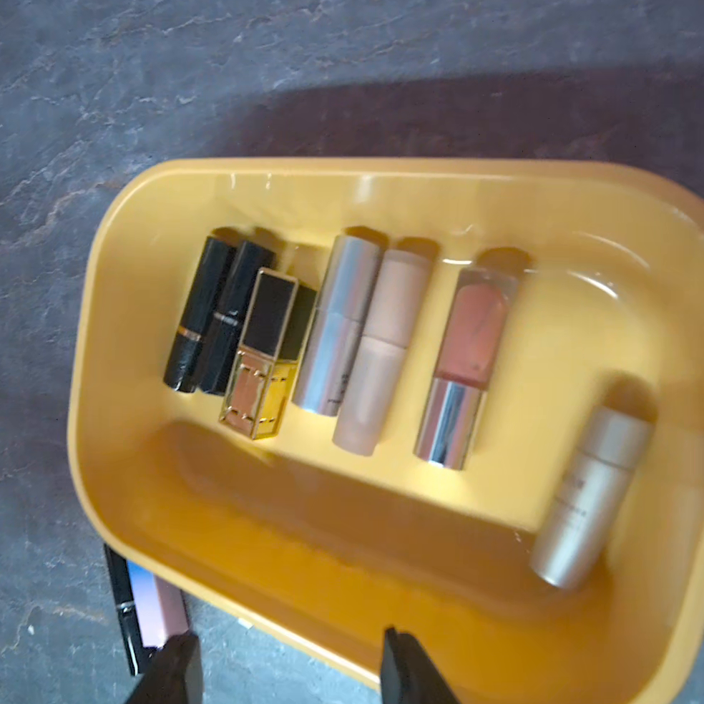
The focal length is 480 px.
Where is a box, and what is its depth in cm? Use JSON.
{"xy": [314, 566], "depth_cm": 22.5}
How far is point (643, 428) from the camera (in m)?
0.17
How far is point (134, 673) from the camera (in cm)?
28.4
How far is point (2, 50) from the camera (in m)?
0.36
